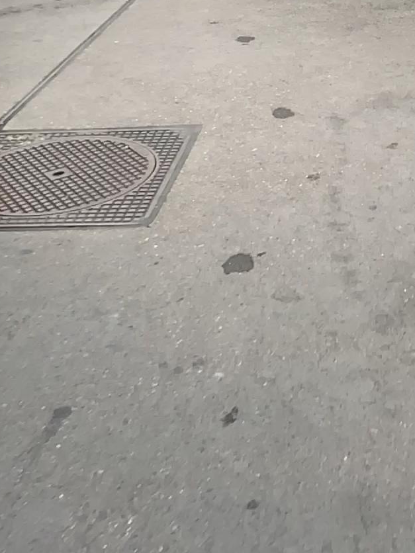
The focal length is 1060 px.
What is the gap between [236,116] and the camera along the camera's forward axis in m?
3.90

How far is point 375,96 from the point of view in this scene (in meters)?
3.91

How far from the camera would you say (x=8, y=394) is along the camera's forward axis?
8.16 feet

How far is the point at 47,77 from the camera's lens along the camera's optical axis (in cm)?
458

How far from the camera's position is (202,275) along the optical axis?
288 centimetres

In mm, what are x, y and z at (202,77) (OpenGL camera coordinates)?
(-26, 831, -4361)

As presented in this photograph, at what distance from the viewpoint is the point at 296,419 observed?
2275 millimetres

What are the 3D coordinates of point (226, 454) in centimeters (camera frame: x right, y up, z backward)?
(4, -36, -221)

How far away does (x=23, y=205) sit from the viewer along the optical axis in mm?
3429

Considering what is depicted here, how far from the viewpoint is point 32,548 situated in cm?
204

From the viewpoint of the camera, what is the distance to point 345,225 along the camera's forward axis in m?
3.01
